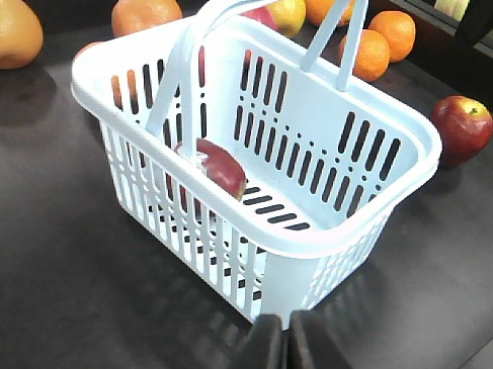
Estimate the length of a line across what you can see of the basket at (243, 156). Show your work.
Actual size ~ 24.6 cm
Edge pixels: (132, 215), (374, 87)
Size in the image = sqrt((374 - 132)**2 + (215 - 87)**2) = 274 px
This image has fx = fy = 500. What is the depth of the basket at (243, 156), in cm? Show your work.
Depth = focal length * actual size / size in the image = 500 * 24.6 / 274 = 44.9 cm
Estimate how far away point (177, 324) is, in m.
0.420
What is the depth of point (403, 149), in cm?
42.3
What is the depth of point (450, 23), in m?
0.767
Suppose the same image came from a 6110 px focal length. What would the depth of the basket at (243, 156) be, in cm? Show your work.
Depth = focal length * actual size / size in the image = 6110 * 24.6 / 274 = 548.6 cm
